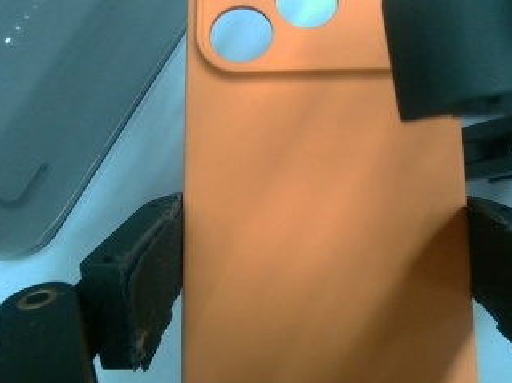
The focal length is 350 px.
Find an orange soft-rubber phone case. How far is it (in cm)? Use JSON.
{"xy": [321, 199], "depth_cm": 8.2}
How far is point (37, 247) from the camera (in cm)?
14.1
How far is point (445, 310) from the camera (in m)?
0.079
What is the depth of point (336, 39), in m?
0.085
